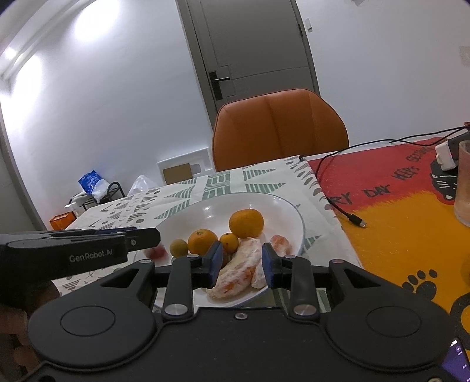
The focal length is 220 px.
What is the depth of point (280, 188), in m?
0.39
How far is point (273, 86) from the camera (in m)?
1.52
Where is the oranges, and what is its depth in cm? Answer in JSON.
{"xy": [246, 223], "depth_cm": 26.2}
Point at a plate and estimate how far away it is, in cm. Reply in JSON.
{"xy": [290, 212], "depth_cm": 25.7}
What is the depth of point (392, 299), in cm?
5.2
